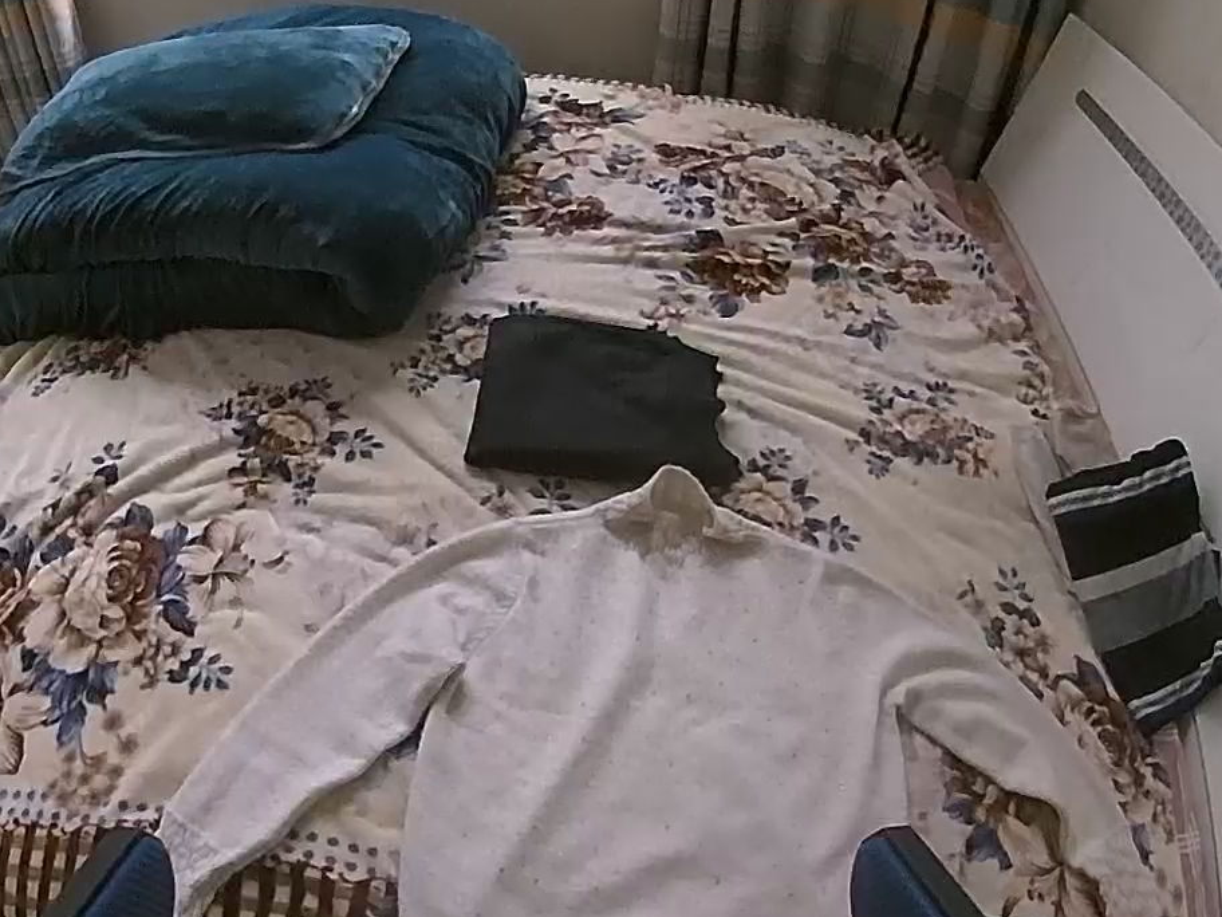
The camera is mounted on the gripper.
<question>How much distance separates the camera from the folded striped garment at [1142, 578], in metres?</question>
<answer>0.822 metres</answer>
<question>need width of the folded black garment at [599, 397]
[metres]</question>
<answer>0.297 metres</answer>
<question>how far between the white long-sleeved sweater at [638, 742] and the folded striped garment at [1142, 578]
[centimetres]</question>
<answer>69.0 centimetres</answer>
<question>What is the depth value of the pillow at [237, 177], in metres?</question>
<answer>0.951 metres</answer>
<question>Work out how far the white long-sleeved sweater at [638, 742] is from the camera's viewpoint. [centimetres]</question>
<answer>76.0 centimetres</answer>
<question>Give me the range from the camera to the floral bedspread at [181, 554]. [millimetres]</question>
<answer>862 millimetres</answer>
